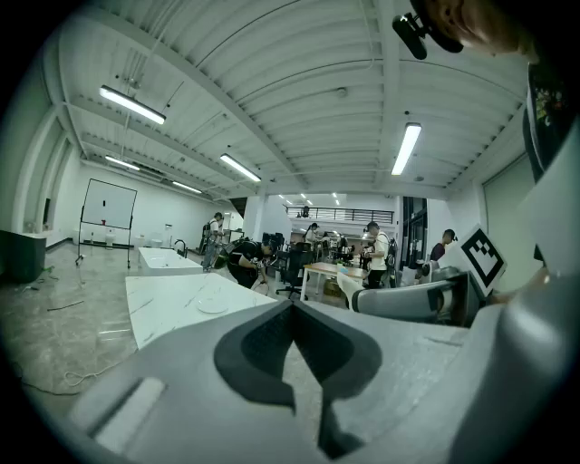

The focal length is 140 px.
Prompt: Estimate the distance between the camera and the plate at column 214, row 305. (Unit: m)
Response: The distance from the camera to the plate at column 214, row 305 is 0.57 m.

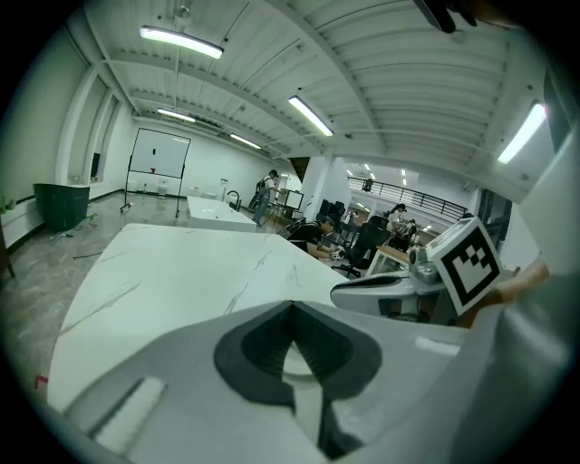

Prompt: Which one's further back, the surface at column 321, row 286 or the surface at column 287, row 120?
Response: Out of the surface at column 321, row 286 and the surface at column 287, row 120, the one further from the camera is the surface at column 287, row 120.

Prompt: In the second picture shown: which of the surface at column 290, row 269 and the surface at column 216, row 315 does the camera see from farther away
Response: For the surface at column 290, row 269 versus the surface at column 216, row 315, the deeper object is the surface at column 290, row 269.

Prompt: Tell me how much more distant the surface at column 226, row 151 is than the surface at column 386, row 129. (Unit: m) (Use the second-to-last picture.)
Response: The depth offset of the surface at column 226, row 151 relative to the surface at column 386, row 129 is 1.21 m.

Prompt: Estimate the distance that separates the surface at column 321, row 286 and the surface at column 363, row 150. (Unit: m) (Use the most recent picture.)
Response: The 3D distance between the surface at column 321, row 286 and the surface at column 363, row 150 comes to 3.62 m.

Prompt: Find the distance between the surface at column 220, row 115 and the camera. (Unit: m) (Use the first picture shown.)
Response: From where the picture was taken, the surface at column 220, row 115 is about 1.60 m away.

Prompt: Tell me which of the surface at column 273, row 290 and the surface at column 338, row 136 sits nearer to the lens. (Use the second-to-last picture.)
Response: From the camera's viewpoint, the closer of the surface at column 273, row 290 and the surface at column 338, row 136 is the surface at column 338, row 136.

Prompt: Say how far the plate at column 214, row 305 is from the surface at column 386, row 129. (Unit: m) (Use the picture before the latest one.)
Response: The real-world distance between the plate at column 214, row 305 and the surface at column 386, row 129 is approximately 2.59 m.

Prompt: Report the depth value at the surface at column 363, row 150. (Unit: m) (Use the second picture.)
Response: The image puts the surface at column 363, row 150 at a depth of 2.80 m.

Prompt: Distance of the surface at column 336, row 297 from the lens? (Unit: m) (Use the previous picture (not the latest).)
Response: The camera is separated from the surface at column 336, row 297 by 2.80 m.

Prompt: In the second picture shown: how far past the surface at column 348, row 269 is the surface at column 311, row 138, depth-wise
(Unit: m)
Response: Relative to the surface at column 348, row 269, the surface at column 311, row 138 is further back by 1.06 m.

